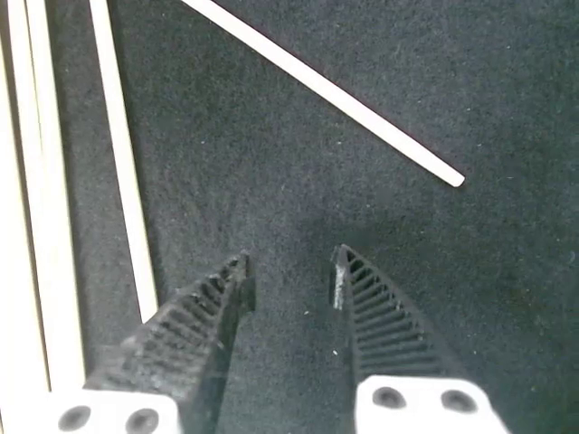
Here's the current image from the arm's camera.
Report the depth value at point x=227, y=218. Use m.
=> 0.160 m.
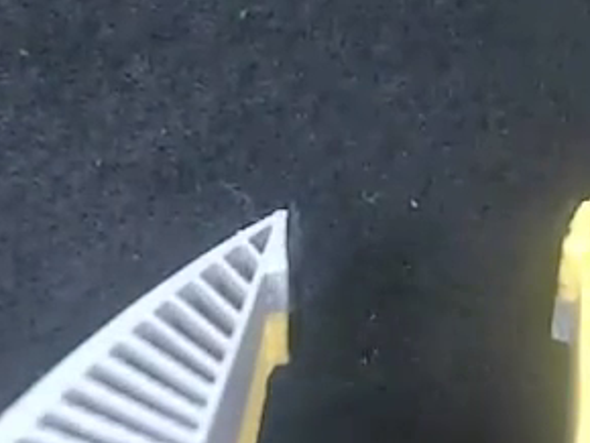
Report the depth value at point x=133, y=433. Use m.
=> 0.091 m.
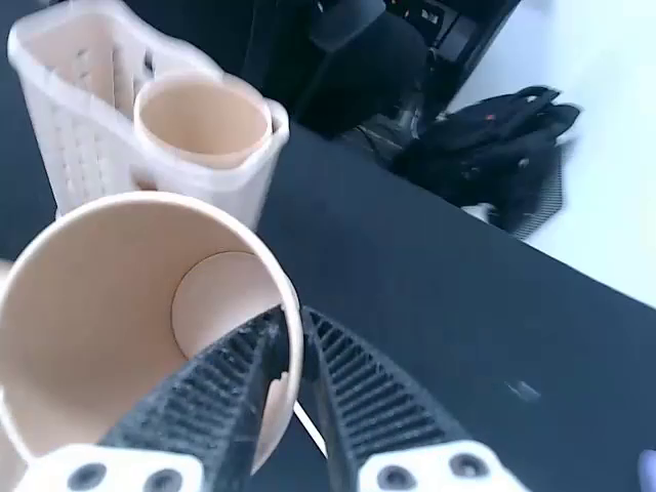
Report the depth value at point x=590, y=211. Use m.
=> 1.026 m.
